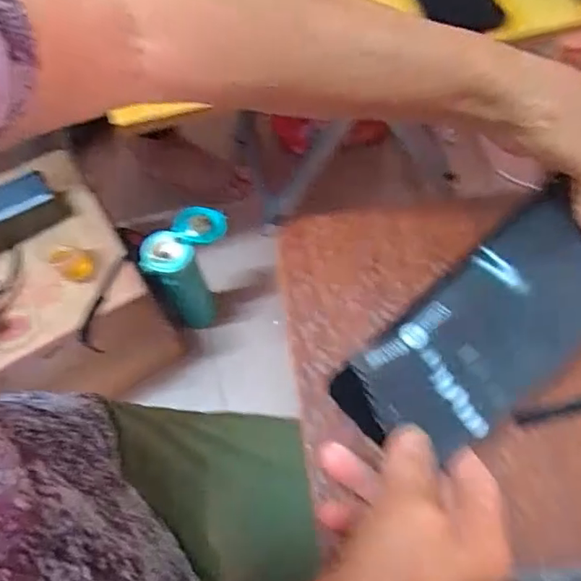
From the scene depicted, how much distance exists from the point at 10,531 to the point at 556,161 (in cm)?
31.1

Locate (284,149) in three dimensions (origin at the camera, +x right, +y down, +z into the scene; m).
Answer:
(-0.009, -0.255, 0.988)

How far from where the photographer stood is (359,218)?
1.208 feet

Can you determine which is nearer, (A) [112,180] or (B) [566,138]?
(B) [566,138]

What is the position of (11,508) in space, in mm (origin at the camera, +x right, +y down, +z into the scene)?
(-115, 91, 229)

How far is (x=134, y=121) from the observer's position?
45.8 cm

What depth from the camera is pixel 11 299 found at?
27.64 inches

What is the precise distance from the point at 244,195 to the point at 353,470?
0.827m

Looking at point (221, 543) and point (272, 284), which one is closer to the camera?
point (221, 543)

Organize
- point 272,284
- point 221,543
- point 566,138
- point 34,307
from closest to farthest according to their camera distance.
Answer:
point 566,138
point 221,543
point 34,307
point 272,284

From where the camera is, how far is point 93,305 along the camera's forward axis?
708 mm

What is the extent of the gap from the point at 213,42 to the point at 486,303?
0.647 ft

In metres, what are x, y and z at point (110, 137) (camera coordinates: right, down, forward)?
(-0.318, -0.272, 1.002)

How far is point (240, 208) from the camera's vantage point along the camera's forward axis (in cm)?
105.3

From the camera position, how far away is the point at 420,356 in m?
0.291

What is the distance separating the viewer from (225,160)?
39.97 inches

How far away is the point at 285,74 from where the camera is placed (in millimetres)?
273

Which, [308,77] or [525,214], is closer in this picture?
[308,77]

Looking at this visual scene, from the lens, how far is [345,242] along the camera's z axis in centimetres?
37.1

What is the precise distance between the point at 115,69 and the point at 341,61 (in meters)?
0.108

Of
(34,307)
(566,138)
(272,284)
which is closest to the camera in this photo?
(566,138)

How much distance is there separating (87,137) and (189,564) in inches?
33.57

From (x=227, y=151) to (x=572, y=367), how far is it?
811 millimetres
